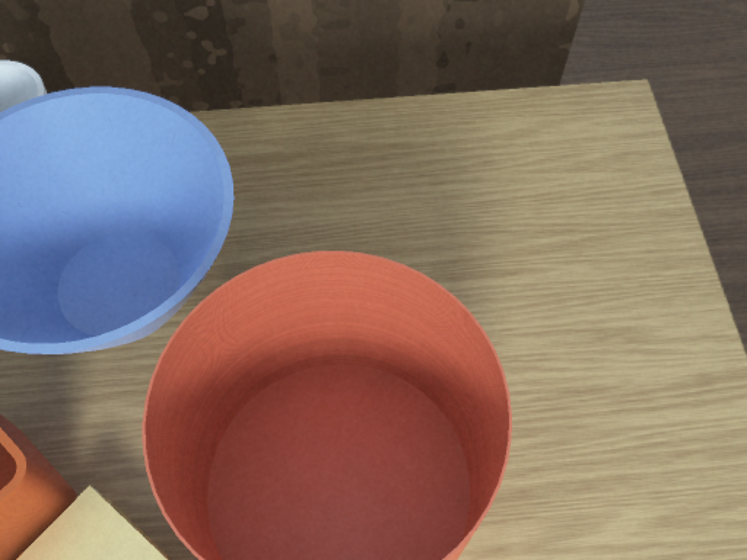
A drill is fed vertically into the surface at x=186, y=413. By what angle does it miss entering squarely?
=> 89 degrees
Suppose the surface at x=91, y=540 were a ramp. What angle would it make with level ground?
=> 0 degrees
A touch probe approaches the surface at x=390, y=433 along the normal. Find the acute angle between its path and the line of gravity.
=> 0 degrees
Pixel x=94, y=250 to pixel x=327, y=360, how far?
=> 0.161 meters
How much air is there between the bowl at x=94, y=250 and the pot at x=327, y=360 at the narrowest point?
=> 0.027 meters
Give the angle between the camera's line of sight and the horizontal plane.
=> 61 degrees
